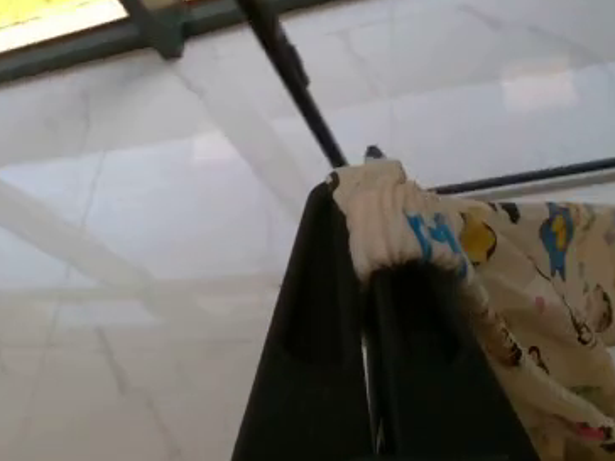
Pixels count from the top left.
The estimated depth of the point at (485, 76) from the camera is 65.8 cm.
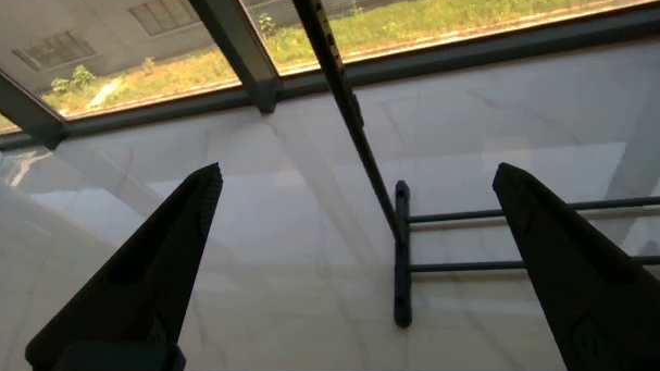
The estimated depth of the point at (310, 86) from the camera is 106.9 cm.
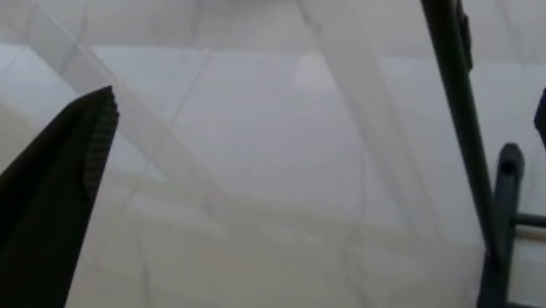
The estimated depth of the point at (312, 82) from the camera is 84.9 cm.
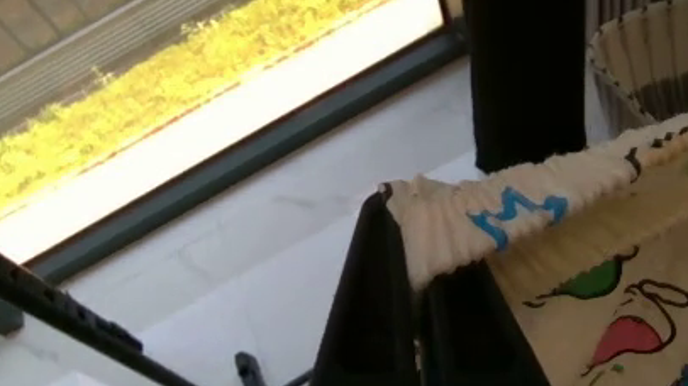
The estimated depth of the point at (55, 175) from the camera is 265.3 cm.
